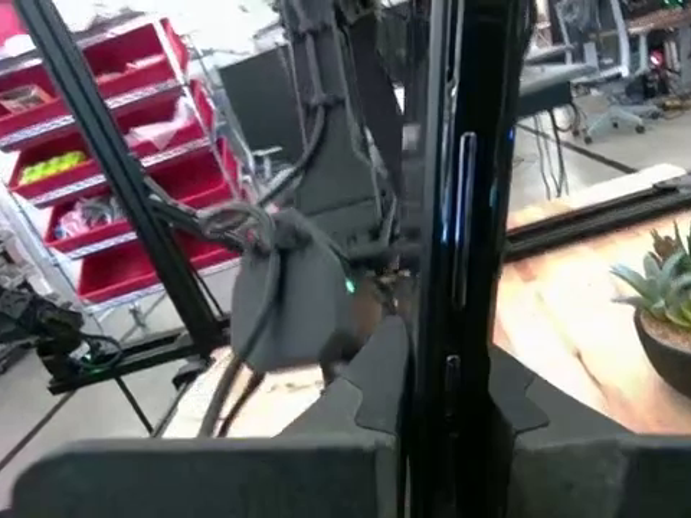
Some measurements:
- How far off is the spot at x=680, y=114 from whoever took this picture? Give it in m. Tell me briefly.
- Depth: 3.70 m.
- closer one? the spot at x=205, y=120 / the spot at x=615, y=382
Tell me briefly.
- The spot at x=615, y=382, it seems.
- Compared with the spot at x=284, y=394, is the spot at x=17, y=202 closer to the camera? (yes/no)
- no
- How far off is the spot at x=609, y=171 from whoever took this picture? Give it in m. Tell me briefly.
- Around 3.05 m.
